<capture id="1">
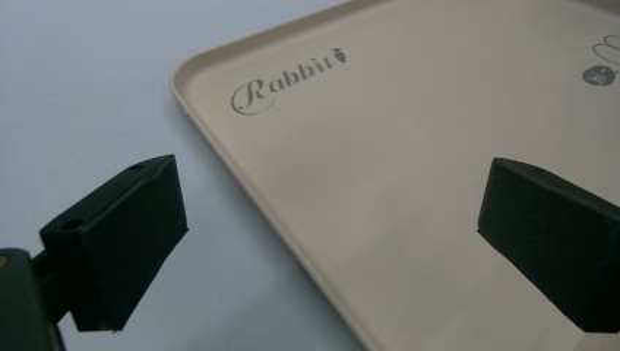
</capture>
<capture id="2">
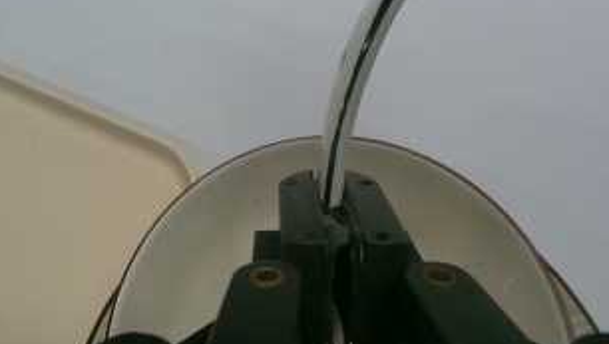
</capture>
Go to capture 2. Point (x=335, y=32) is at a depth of 242 millimeters.
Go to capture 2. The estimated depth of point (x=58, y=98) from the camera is 213 millimeters.
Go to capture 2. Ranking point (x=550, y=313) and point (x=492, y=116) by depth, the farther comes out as point (x=492, y=116).
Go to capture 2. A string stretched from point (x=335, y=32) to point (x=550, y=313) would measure 189 millimeters.
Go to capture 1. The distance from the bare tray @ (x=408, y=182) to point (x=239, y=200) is 92 millimeters.
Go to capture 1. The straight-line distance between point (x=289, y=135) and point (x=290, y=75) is 59 millimeters.
